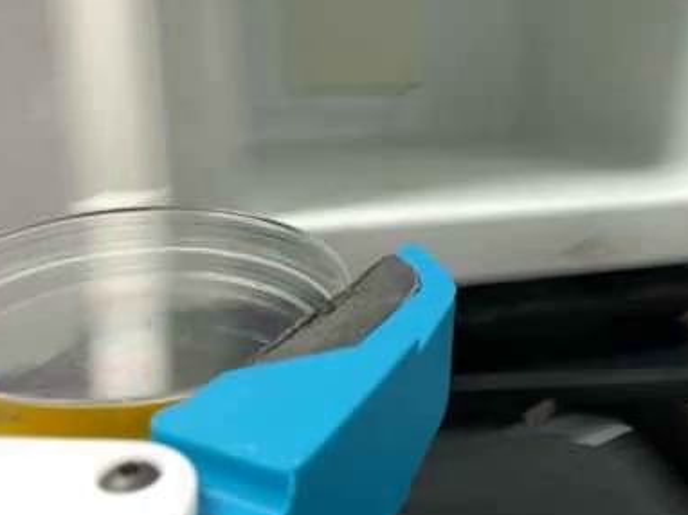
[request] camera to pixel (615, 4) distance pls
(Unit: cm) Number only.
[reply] 48
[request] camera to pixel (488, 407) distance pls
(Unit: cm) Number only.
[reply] 36
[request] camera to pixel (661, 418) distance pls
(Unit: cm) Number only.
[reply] 38
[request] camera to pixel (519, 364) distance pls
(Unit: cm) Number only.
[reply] 37
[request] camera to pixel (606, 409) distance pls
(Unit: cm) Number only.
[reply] 37
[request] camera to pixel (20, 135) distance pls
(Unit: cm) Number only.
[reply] 33
